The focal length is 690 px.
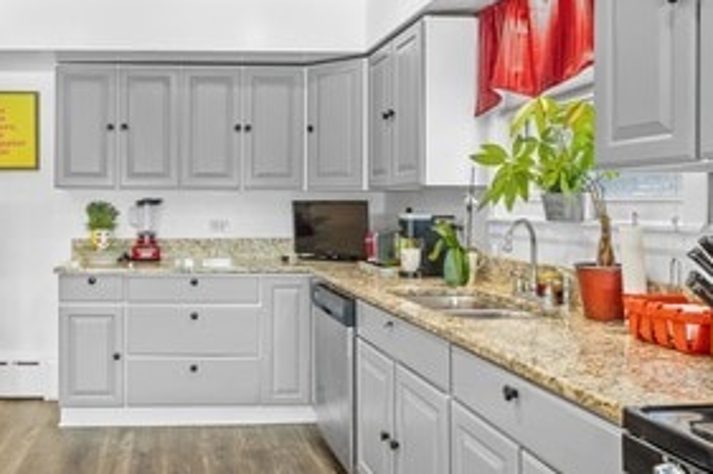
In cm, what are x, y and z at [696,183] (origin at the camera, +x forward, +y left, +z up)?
(234, -96, 16)

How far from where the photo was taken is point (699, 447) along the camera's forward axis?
127cm

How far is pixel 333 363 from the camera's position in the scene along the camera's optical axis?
3495mm

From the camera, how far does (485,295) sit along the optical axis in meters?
3.29

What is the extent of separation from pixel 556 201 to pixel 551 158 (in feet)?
1.61

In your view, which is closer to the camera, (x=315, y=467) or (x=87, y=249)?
(x=315, y=467)

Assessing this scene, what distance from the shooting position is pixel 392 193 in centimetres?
459

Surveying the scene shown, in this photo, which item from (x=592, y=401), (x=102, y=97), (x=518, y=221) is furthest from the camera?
(x=102, y=97)

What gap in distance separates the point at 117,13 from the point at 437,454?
293cm

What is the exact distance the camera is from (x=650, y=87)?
1.92 metres

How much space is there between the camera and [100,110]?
160 inches

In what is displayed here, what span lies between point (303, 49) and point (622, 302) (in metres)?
2.40

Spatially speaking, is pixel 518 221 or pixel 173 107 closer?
pixel 518 221

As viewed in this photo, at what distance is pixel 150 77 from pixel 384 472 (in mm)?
2680

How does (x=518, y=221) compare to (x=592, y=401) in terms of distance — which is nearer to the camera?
(x=592, y=401)

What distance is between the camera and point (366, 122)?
4.20 m

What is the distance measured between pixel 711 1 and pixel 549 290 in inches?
54.4

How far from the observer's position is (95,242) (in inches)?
169

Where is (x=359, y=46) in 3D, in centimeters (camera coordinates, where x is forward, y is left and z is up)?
(419, 2, 114)

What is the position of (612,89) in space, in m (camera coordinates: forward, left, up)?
(2.06, -0.65, 0.40)

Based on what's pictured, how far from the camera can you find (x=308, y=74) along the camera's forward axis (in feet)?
14.5

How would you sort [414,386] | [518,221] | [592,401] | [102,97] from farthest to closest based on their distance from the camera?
1. [102,97]
2. [518,221]
3. [414,386]
4. [592,401]

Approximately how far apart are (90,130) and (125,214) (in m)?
0.66
